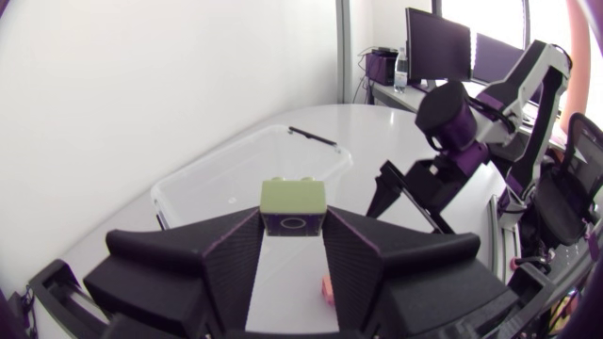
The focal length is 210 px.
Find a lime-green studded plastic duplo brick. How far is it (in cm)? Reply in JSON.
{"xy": [293, 200], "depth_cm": 9.3}
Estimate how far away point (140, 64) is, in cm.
44.8
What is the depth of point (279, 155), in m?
0.438
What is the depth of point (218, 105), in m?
0.720
